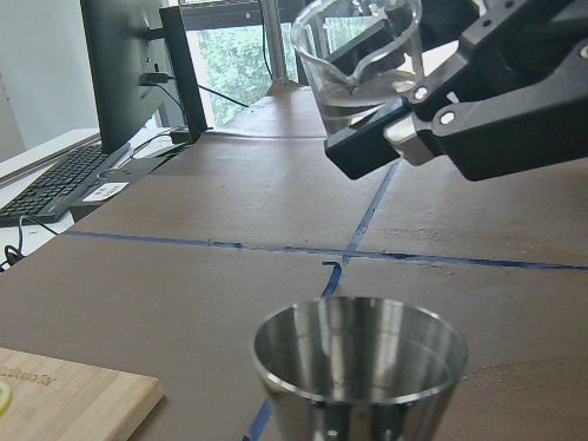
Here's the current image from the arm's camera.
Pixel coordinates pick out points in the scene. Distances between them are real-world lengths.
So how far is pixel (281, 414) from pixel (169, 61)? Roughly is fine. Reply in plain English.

About 114 centimetres.

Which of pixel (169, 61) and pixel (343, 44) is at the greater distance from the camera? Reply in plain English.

It would be pixel (169, 61).

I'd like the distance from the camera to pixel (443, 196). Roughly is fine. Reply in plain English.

I'd estimate 70 centimetres.

